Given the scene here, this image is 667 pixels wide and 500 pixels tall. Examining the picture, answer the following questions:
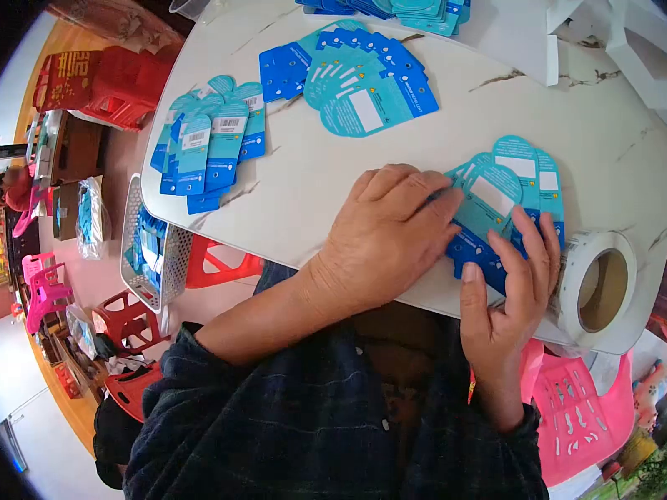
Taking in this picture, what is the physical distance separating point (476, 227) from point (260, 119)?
9.16 inches

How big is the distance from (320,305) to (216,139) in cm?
20.2

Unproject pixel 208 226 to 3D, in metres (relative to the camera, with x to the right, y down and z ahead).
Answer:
(-0.142, -0.027, 0.266)

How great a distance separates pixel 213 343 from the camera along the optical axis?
0.763 feet

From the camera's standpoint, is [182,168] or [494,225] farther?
[182,168]

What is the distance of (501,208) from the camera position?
0.613 ft

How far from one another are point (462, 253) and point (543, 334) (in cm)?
15.0

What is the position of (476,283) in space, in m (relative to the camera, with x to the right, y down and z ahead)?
(0.109, 0.026, 0.174)

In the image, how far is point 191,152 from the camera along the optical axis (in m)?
0.242

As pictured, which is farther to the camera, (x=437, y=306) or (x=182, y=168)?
(x=182, y=168)

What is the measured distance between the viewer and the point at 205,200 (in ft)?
0.832

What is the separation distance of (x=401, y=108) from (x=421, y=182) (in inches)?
3.46

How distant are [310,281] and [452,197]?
0.428 feet

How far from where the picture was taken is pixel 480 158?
0.628 ft

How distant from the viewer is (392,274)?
0.175 metres

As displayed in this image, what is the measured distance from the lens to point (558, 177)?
0.160m

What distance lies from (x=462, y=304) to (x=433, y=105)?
0.177m

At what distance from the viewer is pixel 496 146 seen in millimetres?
185

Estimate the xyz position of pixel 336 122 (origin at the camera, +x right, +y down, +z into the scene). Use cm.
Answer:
(0.1, -11.7, 21.5)

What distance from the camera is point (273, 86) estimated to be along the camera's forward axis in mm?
220
